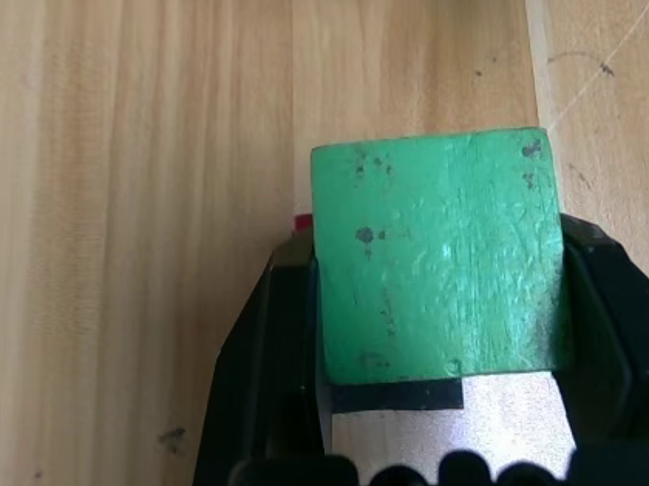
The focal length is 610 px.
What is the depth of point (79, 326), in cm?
18.0
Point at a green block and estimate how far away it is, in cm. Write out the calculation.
Pixel: (439, 232)
Edge pixels: (320, 267), (561, 247)
Span in the image = sqrt((561 - 320)^2 + (267 - 247)^2) = 242 px
Real span: about 4.0 cm
Depth = focal length * real span / span in the image = 610 * 4.0 / 242 = 10.1 cm
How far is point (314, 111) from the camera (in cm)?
20.0
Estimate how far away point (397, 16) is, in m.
0.208
